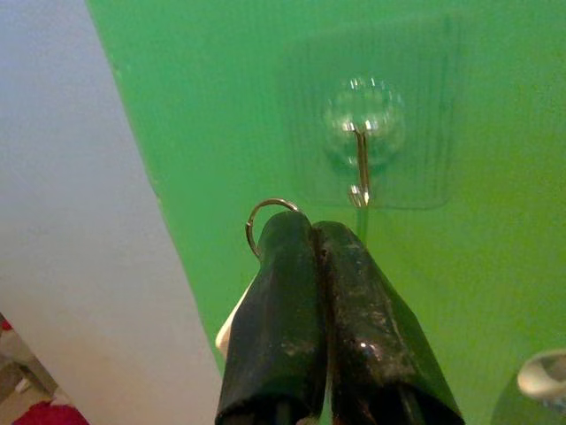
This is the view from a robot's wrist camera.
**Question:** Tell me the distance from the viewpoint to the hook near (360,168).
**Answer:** Maybe 124 mm.

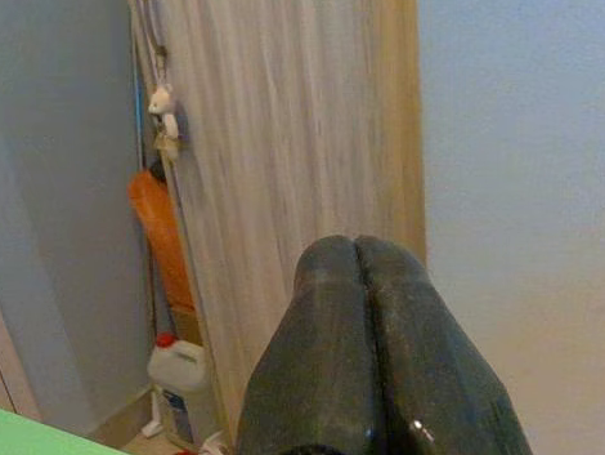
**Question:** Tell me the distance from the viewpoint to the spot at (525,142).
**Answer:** Maybe 410 mm.

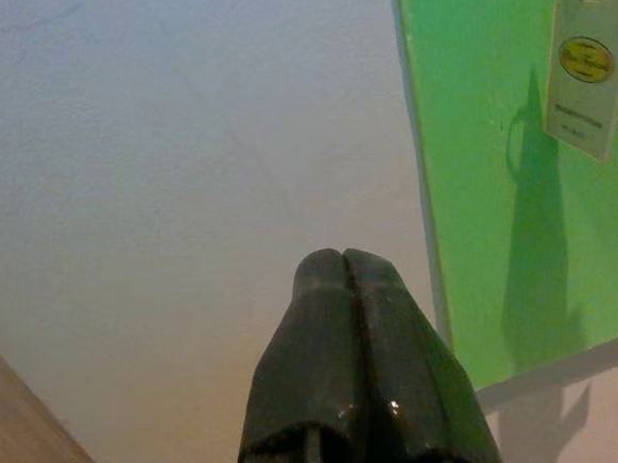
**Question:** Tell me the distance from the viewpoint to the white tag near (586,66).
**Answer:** Maybe 233 mm.

